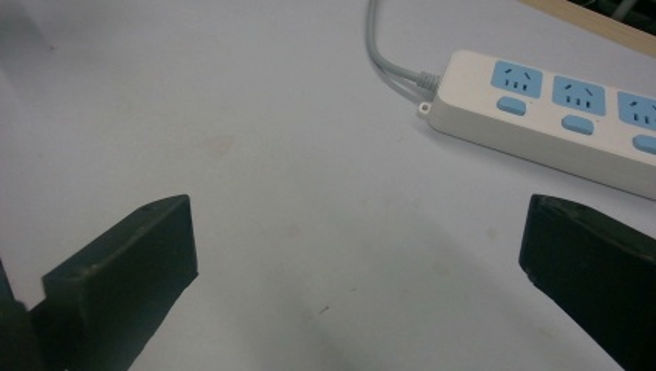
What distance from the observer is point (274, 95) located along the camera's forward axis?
274mm

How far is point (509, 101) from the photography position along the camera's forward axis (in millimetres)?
228

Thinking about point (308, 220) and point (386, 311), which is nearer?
point (386, 311)

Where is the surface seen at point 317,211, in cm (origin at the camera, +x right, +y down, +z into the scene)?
(-0.6, 1.6, 21.3)

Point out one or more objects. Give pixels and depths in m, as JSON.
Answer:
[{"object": "power strip", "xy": [543, 116], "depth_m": 0.224}]

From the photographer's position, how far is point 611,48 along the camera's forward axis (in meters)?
0.321

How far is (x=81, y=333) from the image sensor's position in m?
0.056

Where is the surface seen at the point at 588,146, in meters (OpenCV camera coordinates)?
(0.165, -0.025, 0.211)

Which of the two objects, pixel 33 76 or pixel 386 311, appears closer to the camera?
pixel 386 311

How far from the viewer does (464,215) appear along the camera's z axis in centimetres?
21.3

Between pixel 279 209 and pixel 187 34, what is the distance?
0.220 metres

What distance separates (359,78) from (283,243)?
0.165 m

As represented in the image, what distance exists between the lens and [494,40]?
0.325 m

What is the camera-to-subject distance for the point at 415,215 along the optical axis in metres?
0.213

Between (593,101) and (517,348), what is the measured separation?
179 millimetres

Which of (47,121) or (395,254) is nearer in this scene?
(395,254)

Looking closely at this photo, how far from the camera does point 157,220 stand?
74mm

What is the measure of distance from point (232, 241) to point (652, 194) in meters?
0.268
